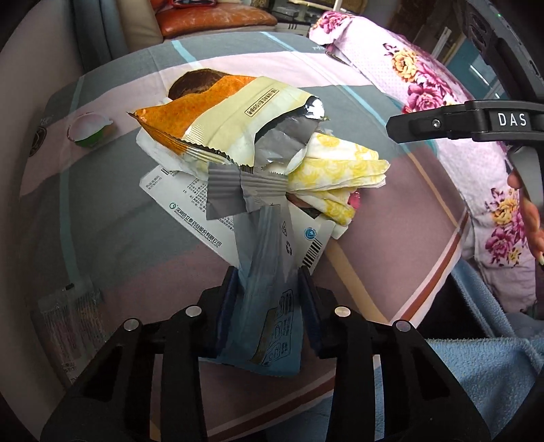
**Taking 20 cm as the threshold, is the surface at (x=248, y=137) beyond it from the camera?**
No

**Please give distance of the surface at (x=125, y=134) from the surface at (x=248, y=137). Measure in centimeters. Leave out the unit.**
16.7

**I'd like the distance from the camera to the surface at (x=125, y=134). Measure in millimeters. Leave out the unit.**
175

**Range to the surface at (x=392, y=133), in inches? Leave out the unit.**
4.4

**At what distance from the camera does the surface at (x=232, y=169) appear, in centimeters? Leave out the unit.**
8.2

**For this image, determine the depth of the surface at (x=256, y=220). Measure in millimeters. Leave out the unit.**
92

